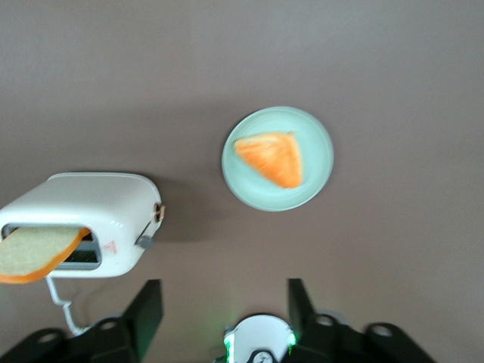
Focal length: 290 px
To reach the wedge-shaped orange-brown pastry at (271, 153), how far do I go left or right, up or down, forward or back? Report lengths in cm.
Answer:
Right 5.3 cm / up 5.8 cm / forward 36.4 cm.
If I wanted my jaws lined up with the round pale green plate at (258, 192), how far would I slide sideways? Report lengths in cm.
Answer:
Right 3.3 cm.
Distance from the jaw tips to the round pale green plate along the approach axis? Report lengths in cm.
Answer:
42.4 cm.
